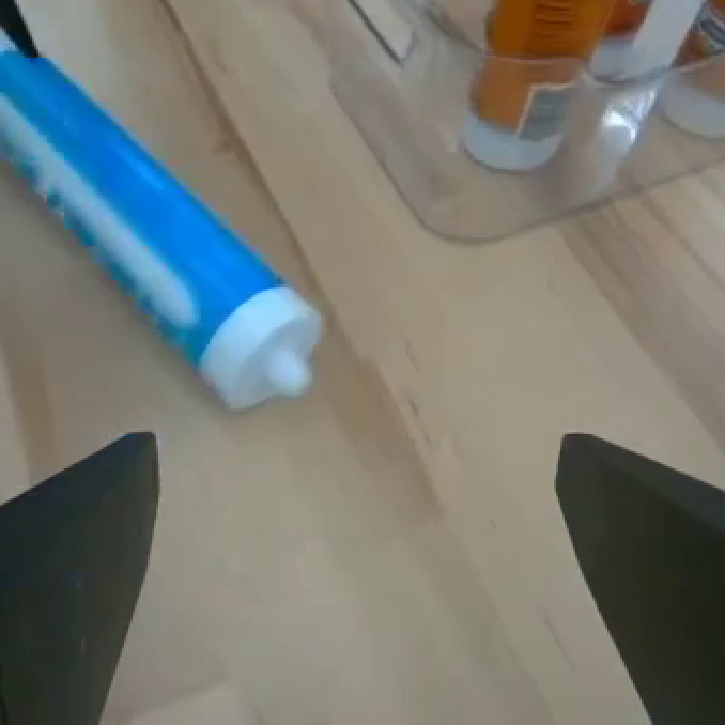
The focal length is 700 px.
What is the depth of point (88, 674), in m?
0.079
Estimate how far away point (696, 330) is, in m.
0.296
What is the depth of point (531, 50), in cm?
28.3
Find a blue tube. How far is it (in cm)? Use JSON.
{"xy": [229, 315], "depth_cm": 24.0}
